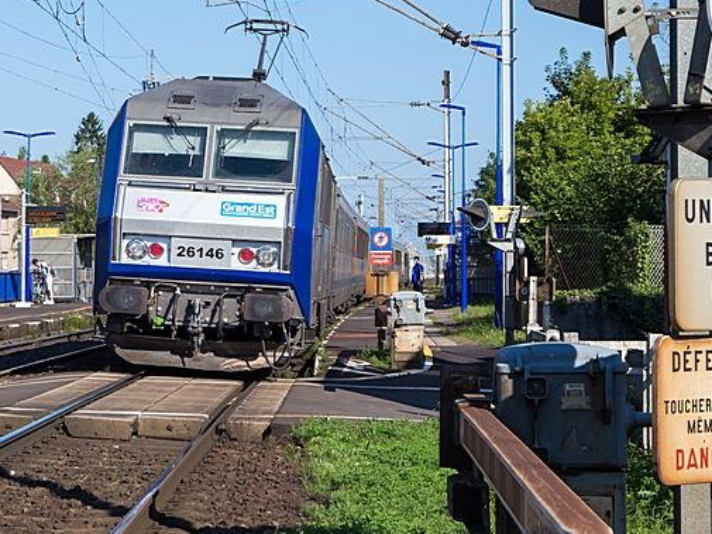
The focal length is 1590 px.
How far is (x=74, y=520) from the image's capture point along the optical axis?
391 inches

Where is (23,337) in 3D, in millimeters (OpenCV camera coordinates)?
(-7335, 1572, 34707)

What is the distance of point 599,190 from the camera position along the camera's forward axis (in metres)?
37.1

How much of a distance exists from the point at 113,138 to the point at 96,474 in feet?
28.8

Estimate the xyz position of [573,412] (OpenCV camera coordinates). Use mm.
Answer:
(950, 640, 7239)

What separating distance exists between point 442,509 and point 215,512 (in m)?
1.48

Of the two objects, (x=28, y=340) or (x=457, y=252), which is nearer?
(x=28, y=340)

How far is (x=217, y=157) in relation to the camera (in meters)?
20.0

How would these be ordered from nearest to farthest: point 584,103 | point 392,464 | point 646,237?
1. point 392,464
2. point 646,237
3. point 584,103

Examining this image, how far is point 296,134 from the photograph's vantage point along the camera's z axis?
20.3m

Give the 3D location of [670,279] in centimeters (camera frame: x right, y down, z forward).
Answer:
(111, 4, 585)

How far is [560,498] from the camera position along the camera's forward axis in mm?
5168

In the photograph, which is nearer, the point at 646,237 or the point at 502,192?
the point at 502,192

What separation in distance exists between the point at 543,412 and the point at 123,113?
13.9 metres

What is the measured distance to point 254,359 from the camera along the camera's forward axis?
21227mm

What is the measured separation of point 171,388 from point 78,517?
9.34 m

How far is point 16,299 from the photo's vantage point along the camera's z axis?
209 ft

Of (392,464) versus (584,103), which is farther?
(584,103)

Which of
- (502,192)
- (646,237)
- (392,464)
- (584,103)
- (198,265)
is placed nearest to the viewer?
(392,464)

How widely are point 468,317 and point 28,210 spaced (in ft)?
82.1

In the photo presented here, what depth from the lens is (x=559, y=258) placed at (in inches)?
1410

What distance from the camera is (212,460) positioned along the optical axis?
13.3m

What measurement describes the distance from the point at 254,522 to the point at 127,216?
1023 cm
